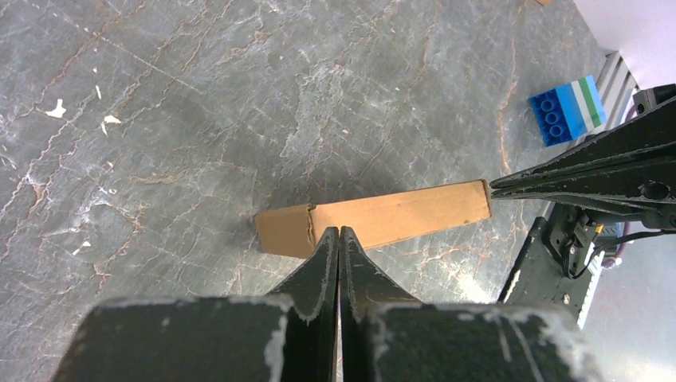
Operator: By what amount is the blue brick seen at 570,108 deeper than the paper box seen at 383,219?
Robot: Around 0.215 meters.
Operator: By what amount is the spot at 18,129 deeper than the spot at 179,356?
Robot: Around 0.148 meters.
Operator: By what amount is the spot at 516,258 deeper than the spot at 537,197?
Robot: Around 0.168 meters.
Operator: By what amount is the spot at 359,40 deeper than the spot at 23,363?
Robot: Around 0.131 meters.
Operator: From the camera, how far is the spot at 56,86?
Robot: Around 0.189 meters.
